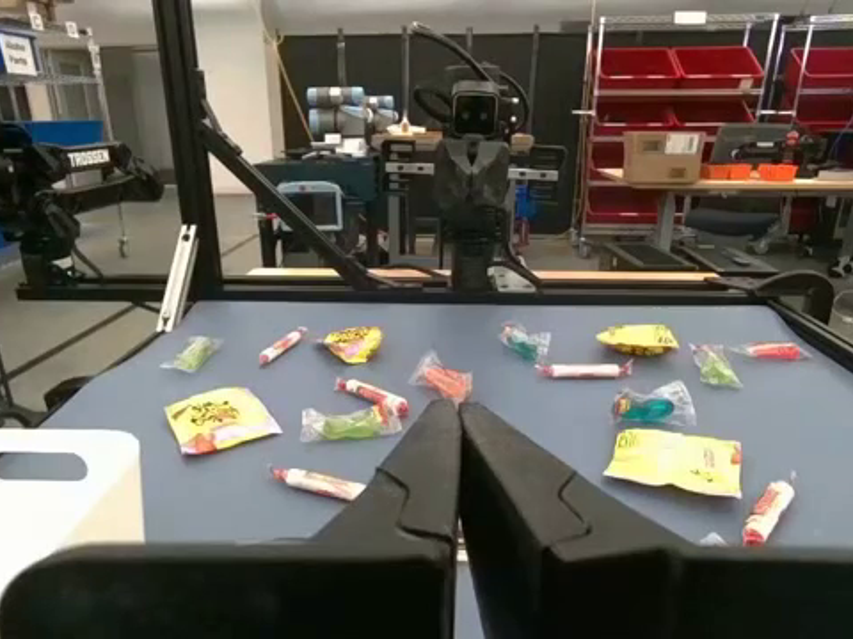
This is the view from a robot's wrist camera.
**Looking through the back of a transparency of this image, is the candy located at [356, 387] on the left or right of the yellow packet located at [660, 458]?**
right

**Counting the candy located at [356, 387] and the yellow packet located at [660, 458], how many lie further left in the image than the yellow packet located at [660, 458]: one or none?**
one

